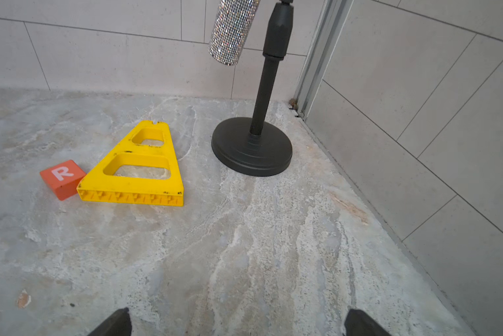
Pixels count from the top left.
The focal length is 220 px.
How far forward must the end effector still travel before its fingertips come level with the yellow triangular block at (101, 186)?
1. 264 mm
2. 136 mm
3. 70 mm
2. 136 mm

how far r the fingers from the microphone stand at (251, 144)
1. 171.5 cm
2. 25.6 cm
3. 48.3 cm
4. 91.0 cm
2. 25.6 cm

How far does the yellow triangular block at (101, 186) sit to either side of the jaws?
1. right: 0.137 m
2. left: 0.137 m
2. left: 0.137 m

